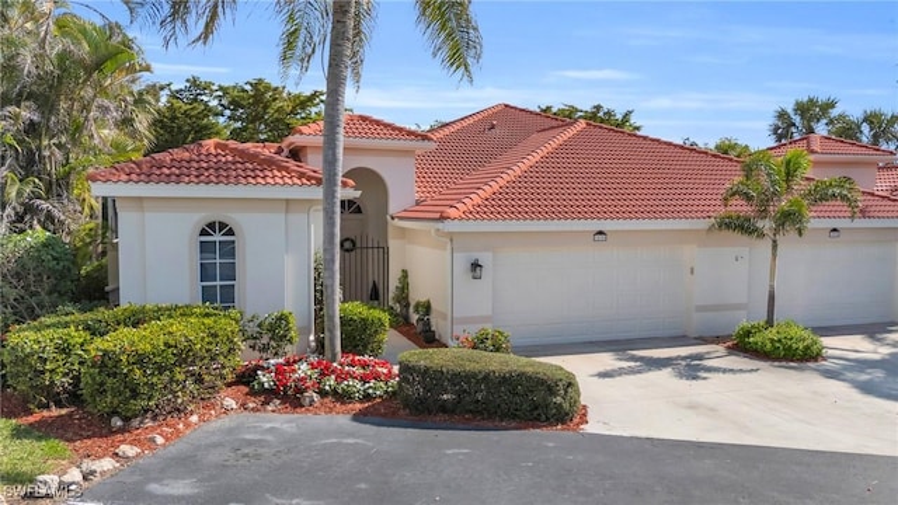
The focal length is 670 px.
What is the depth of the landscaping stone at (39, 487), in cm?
682.0
